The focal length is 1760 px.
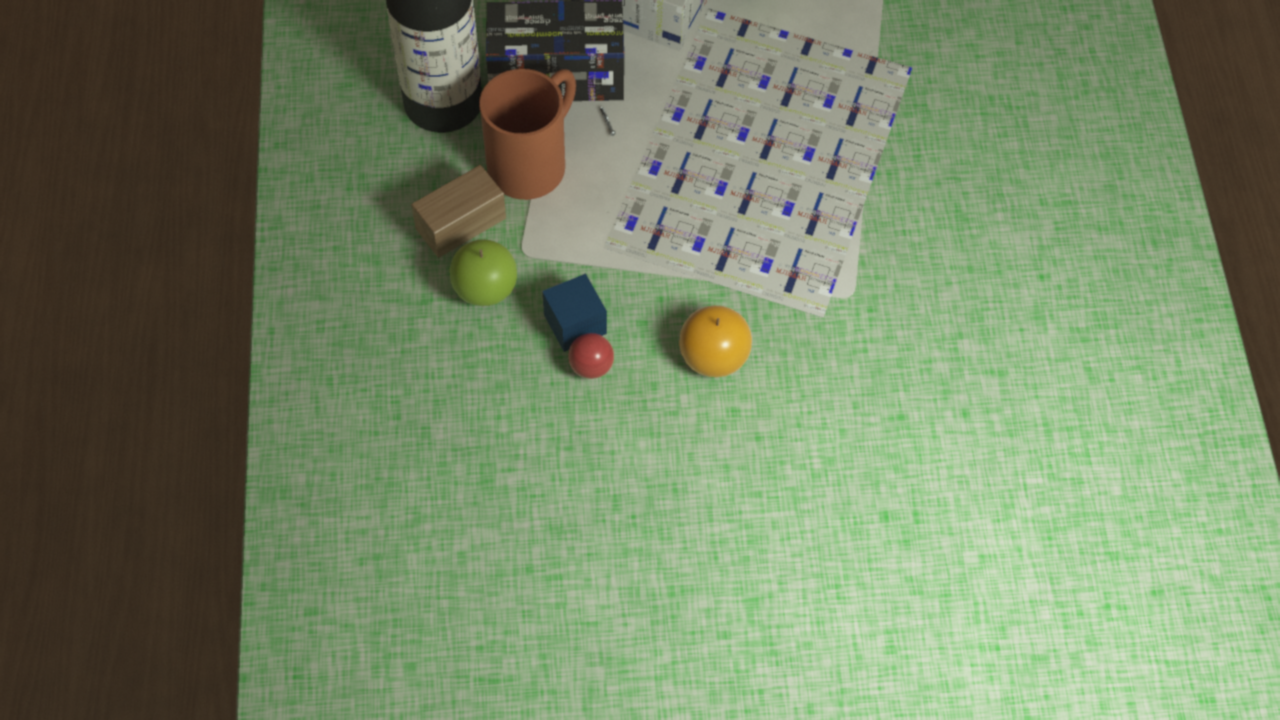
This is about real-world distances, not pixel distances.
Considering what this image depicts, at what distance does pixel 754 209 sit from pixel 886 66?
0.213m

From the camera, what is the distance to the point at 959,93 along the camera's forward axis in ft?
5.563

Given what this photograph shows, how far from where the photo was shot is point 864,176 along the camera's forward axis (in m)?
1.646

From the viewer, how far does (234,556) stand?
7.189ft

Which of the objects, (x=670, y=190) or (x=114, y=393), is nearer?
(x=670, y=190)

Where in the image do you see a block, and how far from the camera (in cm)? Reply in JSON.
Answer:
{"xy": [574, 310], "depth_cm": 152.6}

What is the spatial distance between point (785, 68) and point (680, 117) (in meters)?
0.118

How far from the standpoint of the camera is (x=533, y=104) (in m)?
1.614

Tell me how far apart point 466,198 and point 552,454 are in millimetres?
250

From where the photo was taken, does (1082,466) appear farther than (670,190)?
No

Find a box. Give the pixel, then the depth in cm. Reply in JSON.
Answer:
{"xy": [560, 43], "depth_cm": 162.3}

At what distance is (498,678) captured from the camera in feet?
4.635

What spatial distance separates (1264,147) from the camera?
2.511 meters

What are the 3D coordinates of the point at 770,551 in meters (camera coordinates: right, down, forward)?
(0.109, 0.160, 1.468)

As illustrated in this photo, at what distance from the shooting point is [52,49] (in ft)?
8.393

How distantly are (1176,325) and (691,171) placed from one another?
0.462 m

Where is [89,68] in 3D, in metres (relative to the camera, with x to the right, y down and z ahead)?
(-0.796, -0.421, 2.543)

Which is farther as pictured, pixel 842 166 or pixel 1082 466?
pixel 842 166

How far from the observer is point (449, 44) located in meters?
1.554
